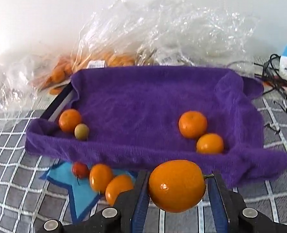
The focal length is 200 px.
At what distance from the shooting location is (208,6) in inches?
16.34

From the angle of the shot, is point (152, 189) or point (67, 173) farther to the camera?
point (67, 173)

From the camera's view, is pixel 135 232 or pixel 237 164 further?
pixel 237 164

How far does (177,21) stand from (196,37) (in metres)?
0.06

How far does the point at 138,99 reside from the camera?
14.18 inches

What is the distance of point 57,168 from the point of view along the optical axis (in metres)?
0.28

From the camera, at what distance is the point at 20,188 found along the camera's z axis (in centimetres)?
25.5

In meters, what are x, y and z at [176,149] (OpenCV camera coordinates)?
(0.044, 0.044, 0.260)

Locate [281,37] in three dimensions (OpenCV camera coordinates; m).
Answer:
(0.365, -0.226, 0.413)

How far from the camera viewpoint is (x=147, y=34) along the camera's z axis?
0.45m

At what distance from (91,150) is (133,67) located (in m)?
0.21

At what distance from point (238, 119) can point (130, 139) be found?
155 mm

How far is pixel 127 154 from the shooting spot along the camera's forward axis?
237 mm

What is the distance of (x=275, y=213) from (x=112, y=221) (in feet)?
0.62

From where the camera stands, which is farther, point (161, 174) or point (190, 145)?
point (190, 145)

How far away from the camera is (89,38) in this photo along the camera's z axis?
47.0 cm

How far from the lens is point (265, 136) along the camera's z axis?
244 millimetres

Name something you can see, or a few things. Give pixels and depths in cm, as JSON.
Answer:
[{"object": "smaller orange", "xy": [177, 185], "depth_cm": 9.8}, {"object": "tray", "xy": [143, 102], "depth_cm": 34.8}, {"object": "pale fruit", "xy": [82, 131], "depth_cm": 29.7}]
